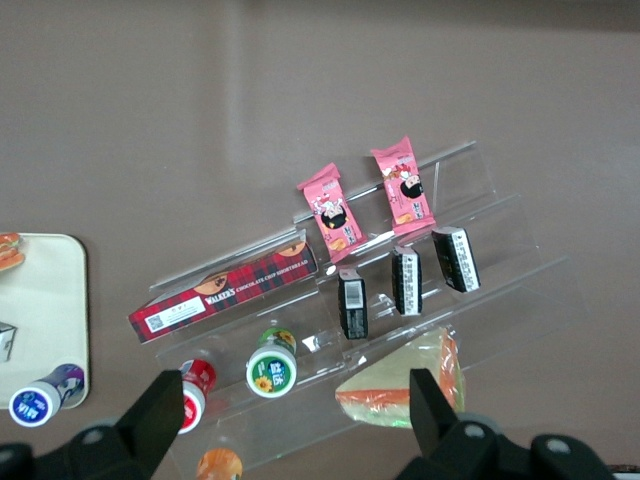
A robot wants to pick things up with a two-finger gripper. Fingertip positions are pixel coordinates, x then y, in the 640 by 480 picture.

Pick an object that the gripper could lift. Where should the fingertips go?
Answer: [[428, 266], [479, 247]]

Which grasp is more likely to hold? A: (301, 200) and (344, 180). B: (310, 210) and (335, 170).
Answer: A

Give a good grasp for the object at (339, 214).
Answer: [[299, 212], [353, 194]]

